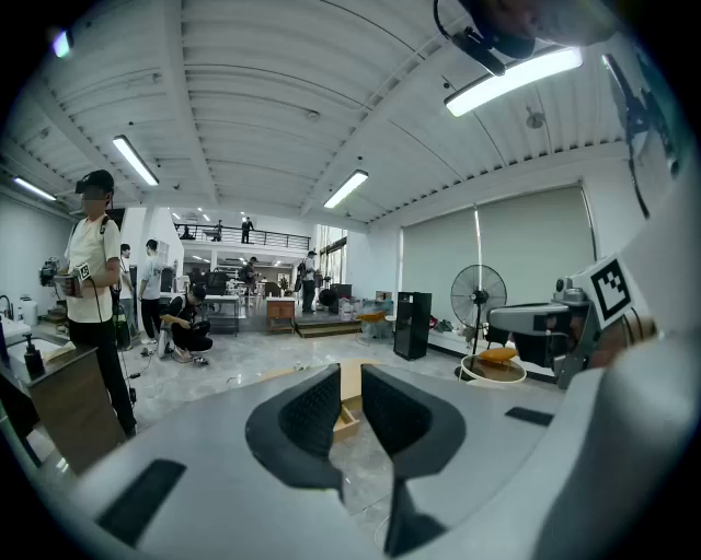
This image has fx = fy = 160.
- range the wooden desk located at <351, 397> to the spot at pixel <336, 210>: 12.6 ft
